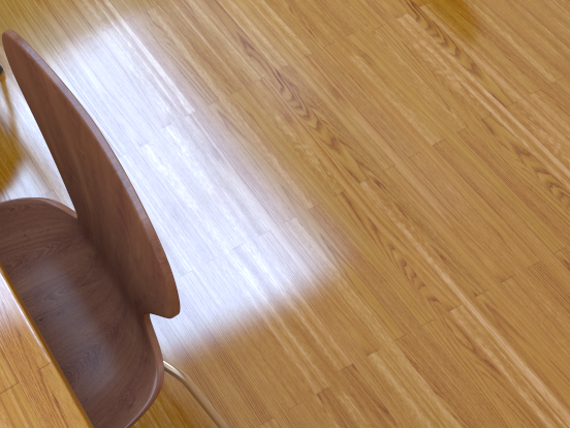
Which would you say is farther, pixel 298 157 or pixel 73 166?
pixel 298 157

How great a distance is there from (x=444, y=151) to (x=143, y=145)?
56 centimetres

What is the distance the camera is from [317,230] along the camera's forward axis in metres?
1.63

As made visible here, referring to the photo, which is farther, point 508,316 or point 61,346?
point 508,316

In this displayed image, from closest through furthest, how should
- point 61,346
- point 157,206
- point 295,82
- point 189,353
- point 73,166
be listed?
point 73,166 → point 61,346 → point 189,353 → point 157,206 → point 295,82

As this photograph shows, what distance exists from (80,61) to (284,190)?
53 centimetres

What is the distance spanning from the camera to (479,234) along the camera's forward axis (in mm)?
1611

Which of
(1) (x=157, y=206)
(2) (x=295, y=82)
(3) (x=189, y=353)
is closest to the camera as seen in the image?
(3) (x=189, y=353)

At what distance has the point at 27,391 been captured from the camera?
88 cm

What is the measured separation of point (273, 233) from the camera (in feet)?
5.37

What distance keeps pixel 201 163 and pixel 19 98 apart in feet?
1.37

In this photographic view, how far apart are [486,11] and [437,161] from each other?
364mm

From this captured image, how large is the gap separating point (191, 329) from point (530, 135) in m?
0.70

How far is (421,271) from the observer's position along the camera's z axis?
1583 mm

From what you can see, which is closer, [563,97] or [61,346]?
[61,346]

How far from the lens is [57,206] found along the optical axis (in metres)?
1.22

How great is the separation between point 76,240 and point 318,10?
0.88 metres

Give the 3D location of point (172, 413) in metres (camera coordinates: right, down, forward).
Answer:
(-0.18, 0.32, 1.48)

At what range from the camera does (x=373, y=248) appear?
1609 mm

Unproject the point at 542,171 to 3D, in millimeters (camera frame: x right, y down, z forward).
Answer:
(453, -76, 1666)

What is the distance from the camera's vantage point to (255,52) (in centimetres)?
184

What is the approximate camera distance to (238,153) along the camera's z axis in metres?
1.72

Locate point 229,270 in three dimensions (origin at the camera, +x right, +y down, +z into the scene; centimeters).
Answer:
(-10, 10, 160)
